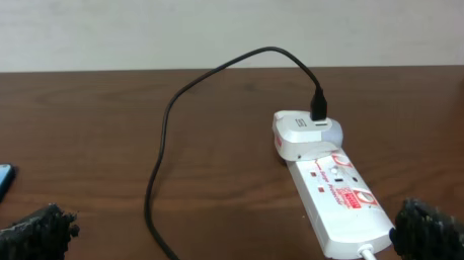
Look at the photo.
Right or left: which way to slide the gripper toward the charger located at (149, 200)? Going by the photo, left.
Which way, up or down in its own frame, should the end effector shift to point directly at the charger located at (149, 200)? The gripper should go down.
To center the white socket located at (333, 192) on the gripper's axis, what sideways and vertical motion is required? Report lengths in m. Shift 0.103 meters right and 0.124 meters down.
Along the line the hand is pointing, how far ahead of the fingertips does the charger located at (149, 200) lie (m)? Around 0.192 meters forward.
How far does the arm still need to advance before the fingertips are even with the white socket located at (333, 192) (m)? That'd be 0.182 meters.
